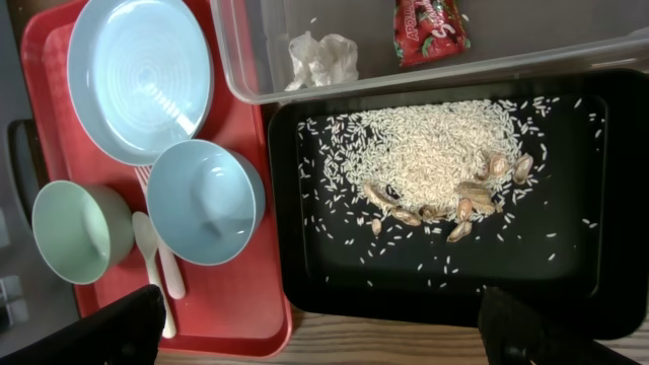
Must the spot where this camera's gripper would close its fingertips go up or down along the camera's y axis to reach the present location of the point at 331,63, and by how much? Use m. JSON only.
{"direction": "up", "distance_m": 0.119}

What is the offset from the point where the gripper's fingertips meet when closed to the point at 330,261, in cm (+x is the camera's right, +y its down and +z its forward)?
(0.9, 4.3, 22.9)

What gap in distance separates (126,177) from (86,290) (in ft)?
0.556

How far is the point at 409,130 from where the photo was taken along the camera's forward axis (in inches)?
11.12

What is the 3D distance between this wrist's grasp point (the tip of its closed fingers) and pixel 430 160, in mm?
212

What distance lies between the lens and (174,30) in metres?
0.332

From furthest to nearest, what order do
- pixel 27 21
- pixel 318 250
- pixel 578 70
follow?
pixel 27 21 > pixel 318 250 > pixel 578 70

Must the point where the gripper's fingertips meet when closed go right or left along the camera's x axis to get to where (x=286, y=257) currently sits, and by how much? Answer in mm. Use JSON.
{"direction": "left", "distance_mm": 32}

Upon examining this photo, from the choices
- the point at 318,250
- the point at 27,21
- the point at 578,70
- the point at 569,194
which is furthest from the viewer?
the point at 27,21

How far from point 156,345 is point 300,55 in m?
0.181

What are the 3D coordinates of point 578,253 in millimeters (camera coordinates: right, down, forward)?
(206, 58, 260)

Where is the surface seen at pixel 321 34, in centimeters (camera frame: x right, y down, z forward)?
(0.1, -12.9, 28.9)

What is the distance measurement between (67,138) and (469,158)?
0.457 meters

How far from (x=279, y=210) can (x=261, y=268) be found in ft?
0.283

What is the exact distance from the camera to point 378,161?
294mm

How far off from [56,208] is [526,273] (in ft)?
1.647

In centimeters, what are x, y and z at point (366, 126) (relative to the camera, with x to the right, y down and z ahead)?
(4.0, -4.9, 29.4)

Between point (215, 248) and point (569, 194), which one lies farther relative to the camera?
point (215, 248)

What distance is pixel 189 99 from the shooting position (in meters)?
0.339

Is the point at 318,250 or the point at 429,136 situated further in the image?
the point at 318,250

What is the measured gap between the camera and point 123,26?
0.351 metres

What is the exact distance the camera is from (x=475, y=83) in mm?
245

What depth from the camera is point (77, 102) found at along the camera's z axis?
36.5 cm

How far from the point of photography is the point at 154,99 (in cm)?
35.4

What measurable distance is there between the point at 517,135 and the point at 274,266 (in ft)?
0.834

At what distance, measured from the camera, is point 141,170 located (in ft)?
1.217
